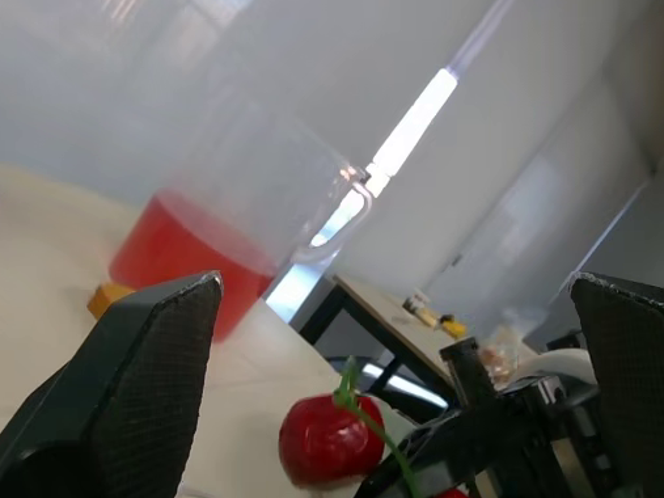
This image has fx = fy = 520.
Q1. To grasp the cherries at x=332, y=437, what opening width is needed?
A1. 2.4 centimetres.

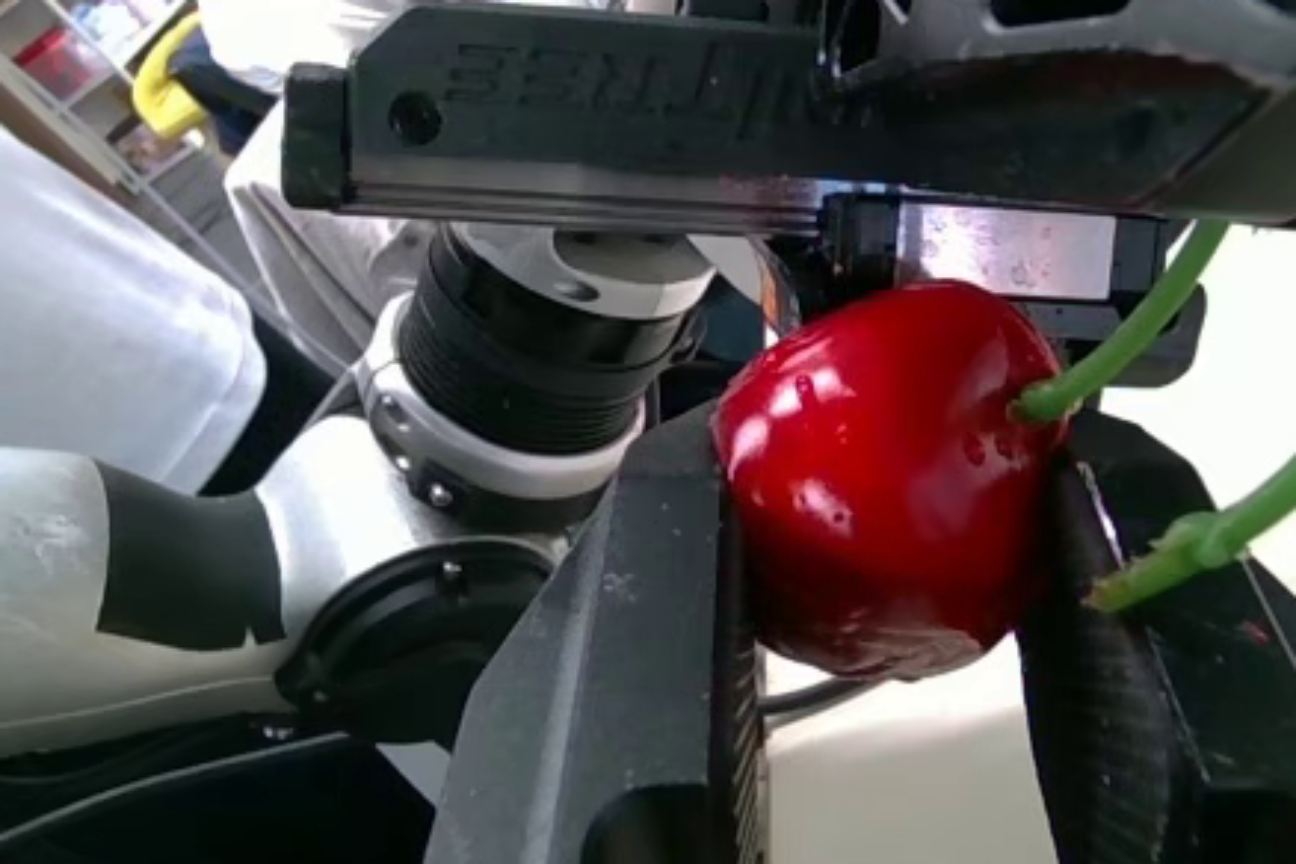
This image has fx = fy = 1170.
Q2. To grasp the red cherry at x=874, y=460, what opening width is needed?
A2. 2.2 centimetres.

